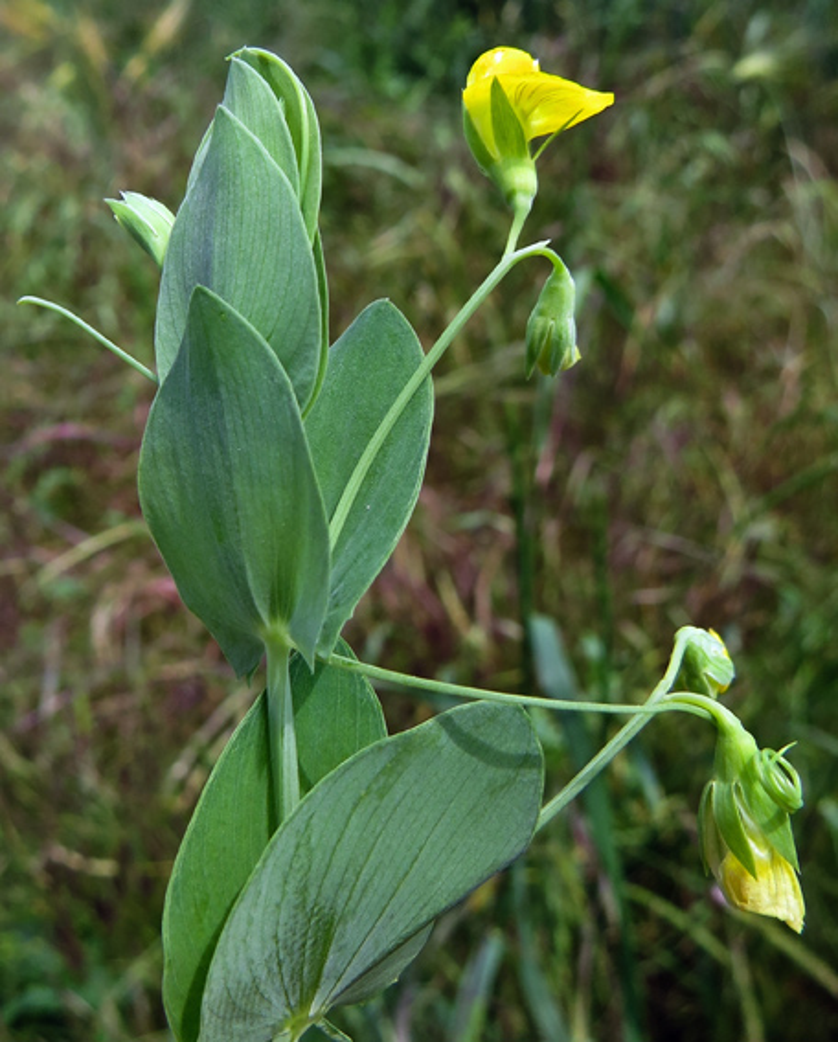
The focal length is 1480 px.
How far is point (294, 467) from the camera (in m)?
0.097
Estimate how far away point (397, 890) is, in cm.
10.2
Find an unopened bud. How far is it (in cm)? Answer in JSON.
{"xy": [554, 326], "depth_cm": 11.0}
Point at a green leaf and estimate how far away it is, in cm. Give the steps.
Pixel: (249, 822)
Opposite edges: (164, 1002), (348, 649)
Apparent size = √((348 − 164)² + (1002 − 649)²) = 398 px
True size ≈ 2.8 cm
Depth = focal length × true size ÷ apparent size = 1480 × 2.8 ÷ 398 = 10.4 cm
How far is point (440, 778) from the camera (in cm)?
10.1
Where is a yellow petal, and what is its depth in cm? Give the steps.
Pixel: (528, 96)
Opposite edges: (465, 85), (612, 103)
Apparent size = √((612 − 465)² + (103 − 85)²) = 148 px
True size ≈ 1.1 cm
Depth = focal length × true size ÷ apparent size = 1480 × 1.1 ÷ 148 = 11.0 cm
